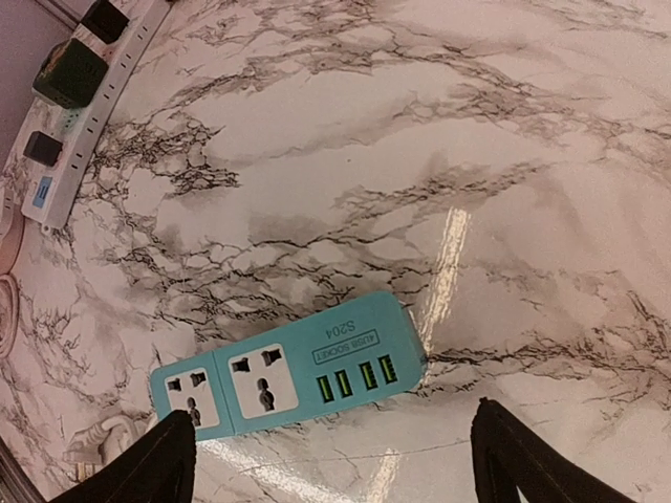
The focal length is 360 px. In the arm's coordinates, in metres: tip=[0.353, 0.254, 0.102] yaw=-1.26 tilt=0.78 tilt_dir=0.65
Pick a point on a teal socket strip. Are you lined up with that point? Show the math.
Teal socket strip: at (352, 355)
Where the gripper would land if lowered straight down: (376, 399)
Gap right in the image ≈ -0.010 m
Gap up in the image ≈ 0.021 m
Image right, in the arm's axes = (cos(yaw), sin(yaw)) = (cos(-1.26), sin(-1.26)) = (0.306, -0.952)
Image up, in the arm's axes = (-sin(yaw), cos(yaw)) = (0.952, 0.306)
Move = gap right × image right + gap up × image up = -0.010 × (0.306, -0.952) + 0.021 × (0.952, 0.306) = (0.017, 0.016) m
Goal = tip + move = (0.353, 0.254) + (0.017, 0.016) = (0.370, 0.270) m
Length of the move = √(0.017² + 0.016²) = 0.023 m
Lined up (within 0.02 m)? 0.023 ≥ 0.02, so no
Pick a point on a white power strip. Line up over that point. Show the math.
White power strip: at (55, 186)
Where the gripper would land if lowered straight down: (376, 399)
Gap right in the image ≈ -0.312 m
Gap up in the image ≈ 0.170 m
Image right, in the arm's axes = (cos(yaw), sin(yaw)) = (cos(-1.26), sin(-1.26)) = (0.306, -0.952)
Image up, in the arm's axes = (-sin(yaw), cos(yaw)) = (0.952, 0.306)
Move = gap right × image right + gap up × image up = -0.312 × (0.306, -0.952) + 0.170 × (0.952, 0.306) = (0.066, 0.349) m
Goal = tip + move = (0.353, 0.254) + (0.066, 0.349) = (0.419, 0.603) m
Length of the move = √(0.066² + 0.349²) = 0.355 m
Lined up before moving (within 0.02 m)? 0.355 ≥ 0.02, so no
